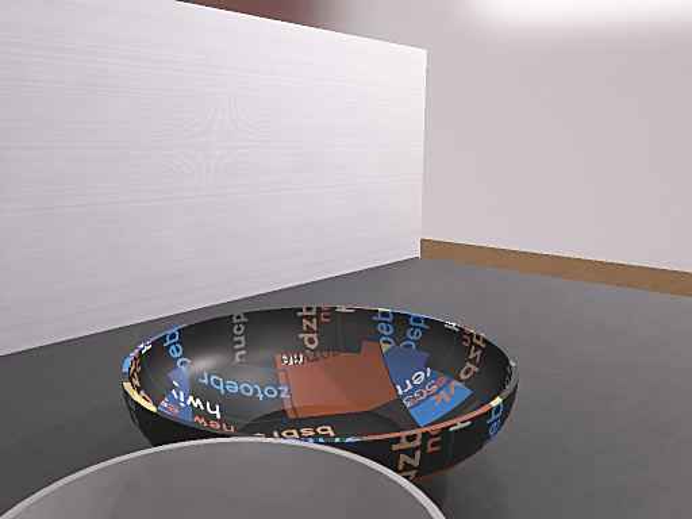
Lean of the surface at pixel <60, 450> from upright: 90°
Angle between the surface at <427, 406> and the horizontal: 28°
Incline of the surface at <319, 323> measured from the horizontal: 76°
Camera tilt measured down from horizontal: 11°
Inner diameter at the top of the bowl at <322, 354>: 0.24 metres
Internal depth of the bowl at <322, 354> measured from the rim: 0.06 metres
